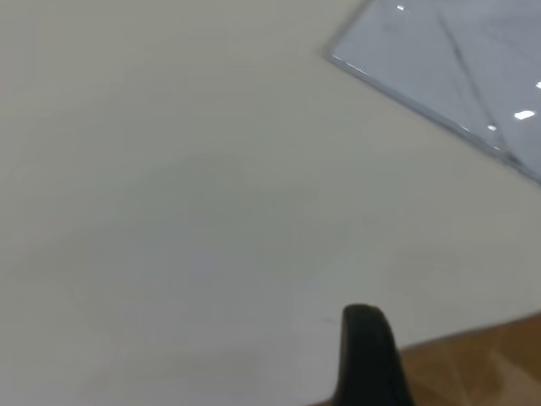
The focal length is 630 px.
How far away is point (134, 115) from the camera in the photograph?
23.59 inches

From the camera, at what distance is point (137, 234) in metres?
0.55

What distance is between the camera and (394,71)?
0.62 m

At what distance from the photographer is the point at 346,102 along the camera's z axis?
0.61 metres

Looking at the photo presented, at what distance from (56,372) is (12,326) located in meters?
0.05

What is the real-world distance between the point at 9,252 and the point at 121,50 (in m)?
0.23

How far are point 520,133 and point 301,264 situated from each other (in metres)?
0.24

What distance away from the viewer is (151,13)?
2.120ft

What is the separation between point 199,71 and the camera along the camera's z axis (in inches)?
24.41

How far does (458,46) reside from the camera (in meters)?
0.63

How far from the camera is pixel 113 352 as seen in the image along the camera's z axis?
51.3 centimetres

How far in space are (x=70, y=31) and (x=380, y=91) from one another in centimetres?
31.5

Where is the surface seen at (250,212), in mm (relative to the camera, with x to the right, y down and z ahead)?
(-18, 8, 564)

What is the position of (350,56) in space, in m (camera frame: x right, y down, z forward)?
(0.079, -0.146, 0.627)

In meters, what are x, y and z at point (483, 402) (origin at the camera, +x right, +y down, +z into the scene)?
(0.396, 0.371, 1.184)

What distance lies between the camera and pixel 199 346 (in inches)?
20.35

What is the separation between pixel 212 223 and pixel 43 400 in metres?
0.20

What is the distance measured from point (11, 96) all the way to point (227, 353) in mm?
323
